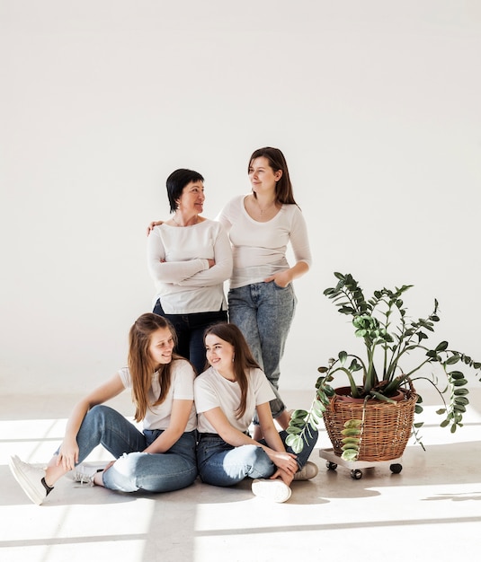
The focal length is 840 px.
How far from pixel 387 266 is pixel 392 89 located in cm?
125

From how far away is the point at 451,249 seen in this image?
6016mm

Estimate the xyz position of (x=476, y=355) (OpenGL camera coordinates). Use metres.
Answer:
(1.72, -0.54, -6.11)

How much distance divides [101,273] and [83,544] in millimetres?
3160

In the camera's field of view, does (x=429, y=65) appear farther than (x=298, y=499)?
Yes

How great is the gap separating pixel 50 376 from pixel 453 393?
3227 mm

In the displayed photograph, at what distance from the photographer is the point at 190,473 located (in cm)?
354

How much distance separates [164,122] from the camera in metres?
5.85

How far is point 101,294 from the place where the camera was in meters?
5.92

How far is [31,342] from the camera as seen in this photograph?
19.5 ft

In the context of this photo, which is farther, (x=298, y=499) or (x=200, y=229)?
(x=200, y=229)

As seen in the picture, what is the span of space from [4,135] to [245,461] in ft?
11.0

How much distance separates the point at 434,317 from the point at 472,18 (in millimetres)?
3001

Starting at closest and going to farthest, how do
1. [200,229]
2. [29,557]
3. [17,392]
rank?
[29,557] → [200,229] → [17,392]

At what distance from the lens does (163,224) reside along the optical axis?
13.5 ft

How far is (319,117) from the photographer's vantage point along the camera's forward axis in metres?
5.90

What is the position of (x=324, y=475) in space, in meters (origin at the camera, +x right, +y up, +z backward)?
(0.37, -0.87, -3.74)

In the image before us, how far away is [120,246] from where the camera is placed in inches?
231

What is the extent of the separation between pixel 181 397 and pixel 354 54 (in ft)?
10.6

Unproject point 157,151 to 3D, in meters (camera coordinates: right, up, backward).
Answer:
(-0.57, 0.90, -5.85)

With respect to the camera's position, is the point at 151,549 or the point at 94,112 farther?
the point at 94,112

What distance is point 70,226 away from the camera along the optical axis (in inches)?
231

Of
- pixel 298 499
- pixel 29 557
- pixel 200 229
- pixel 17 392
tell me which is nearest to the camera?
pixel 29 557
